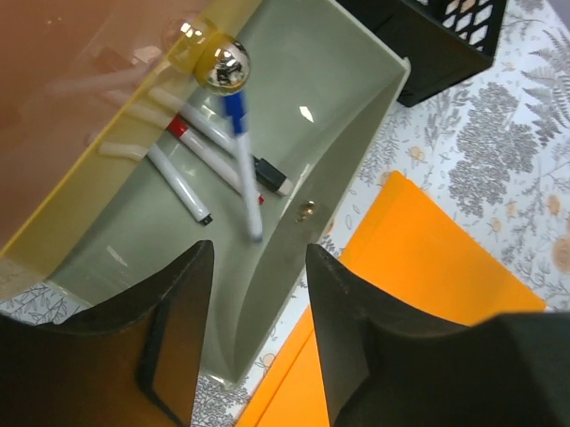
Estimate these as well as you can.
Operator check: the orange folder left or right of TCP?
Pretty sure it's right.

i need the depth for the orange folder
326mm from the camera.

